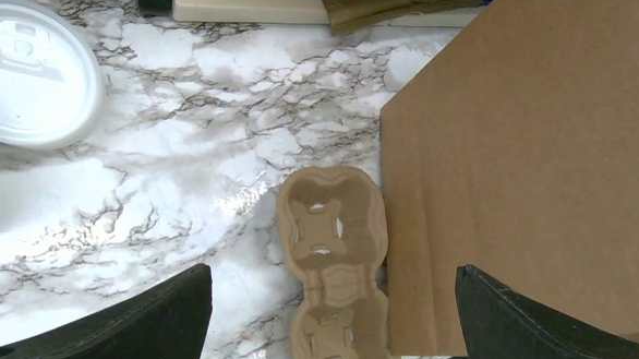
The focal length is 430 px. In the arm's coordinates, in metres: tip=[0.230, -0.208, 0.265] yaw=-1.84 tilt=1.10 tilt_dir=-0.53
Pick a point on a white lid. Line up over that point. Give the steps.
White lid: pixel (51, 87)
Where the gripper would land: (214, 286)
Offset right in the picture ≈ -0.124 m
Offset up in the picture ≈ 0.134 m
Picture right, in the arm's axes = (cos(yaw), sin(yaw)) = (cos(-1.84), sin(-1.84)) = (-0.266, -0.964)
Picture up, in the arm's axes = (-sin(yaw), cos(yaw)) = (0.964, -0.266)
Move = offset right × picture right + offset up × picture up = -0.124 × (-0.266, -0.964) + 0.134 × (0.964, -0.266) = (0.162, 0.084) m
Target = tip + move = (0.230, -0.208) + (0.162, 0.084) = (0.392, -0.124) m
Distance to move = √(0.162² + 0.084²) = 0.182 m
Lined up to begin with (within 0.02 m)? 0.182 ≥ 0.02, so no
